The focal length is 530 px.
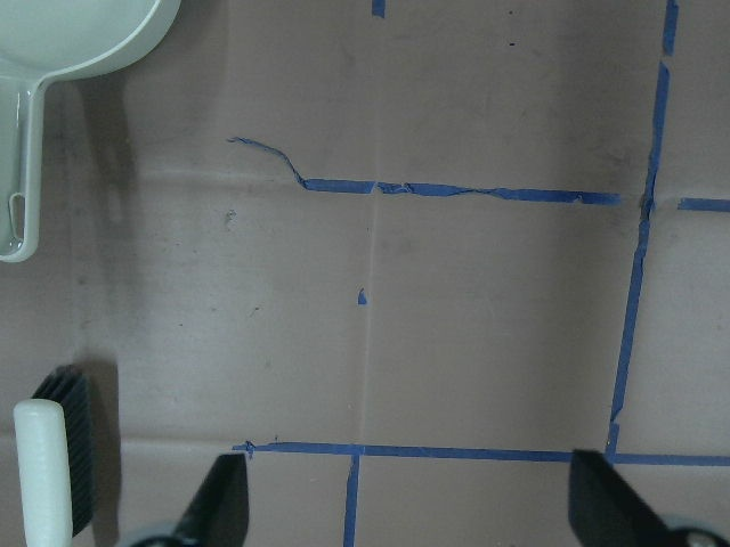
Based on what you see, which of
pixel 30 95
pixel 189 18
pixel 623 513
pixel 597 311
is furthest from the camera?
pixel 597 311

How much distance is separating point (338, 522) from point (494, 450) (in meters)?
0.162

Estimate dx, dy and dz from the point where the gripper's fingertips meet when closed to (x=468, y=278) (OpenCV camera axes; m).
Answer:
(0.076, -0.053, 0.300)

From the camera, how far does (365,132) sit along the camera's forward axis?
0.436m

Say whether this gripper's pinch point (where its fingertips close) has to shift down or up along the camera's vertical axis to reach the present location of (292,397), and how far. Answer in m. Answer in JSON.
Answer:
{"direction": "down", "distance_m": 0.054}

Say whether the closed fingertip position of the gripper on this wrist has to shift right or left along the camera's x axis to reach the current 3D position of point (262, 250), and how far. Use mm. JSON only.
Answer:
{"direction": "left", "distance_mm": 101}

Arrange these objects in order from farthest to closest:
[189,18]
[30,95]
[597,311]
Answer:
[597,311], [189,18], [30,95]

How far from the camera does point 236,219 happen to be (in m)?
0.448

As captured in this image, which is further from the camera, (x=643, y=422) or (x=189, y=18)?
(x=643, y=422)

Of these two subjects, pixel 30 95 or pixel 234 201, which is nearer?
pixel 30 95

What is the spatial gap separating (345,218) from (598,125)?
0.223 metres

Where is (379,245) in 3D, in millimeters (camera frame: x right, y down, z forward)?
(10, -24, 454)

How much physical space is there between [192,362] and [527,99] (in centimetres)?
36.3

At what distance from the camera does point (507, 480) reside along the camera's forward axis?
49.7 cm

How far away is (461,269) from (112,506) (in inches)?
15.35

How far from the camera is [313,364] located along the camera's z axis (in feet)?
1.550

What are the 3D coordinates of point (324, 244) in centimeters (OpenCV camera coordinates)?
(-3.7, -2.5, 45.3)

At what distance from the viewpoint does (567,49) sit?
424mm

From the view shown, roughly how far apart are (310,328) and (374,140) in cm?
17.0

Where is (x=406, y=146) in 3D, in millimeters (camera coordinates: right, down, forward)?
(32, -105, 439)

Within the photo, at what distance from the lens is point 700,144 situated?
1.452 ft

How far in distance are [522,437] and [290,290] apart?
252 millimetres

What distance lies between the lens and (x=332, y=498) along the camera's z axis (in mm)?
497

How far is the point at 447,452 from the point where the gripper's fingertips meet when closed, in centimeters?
35.3

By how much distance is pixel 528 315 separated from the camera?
0.468m

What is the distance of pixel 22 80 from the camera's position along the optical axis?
0.365 meters

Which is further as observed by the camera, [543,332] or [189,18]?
[543,332]
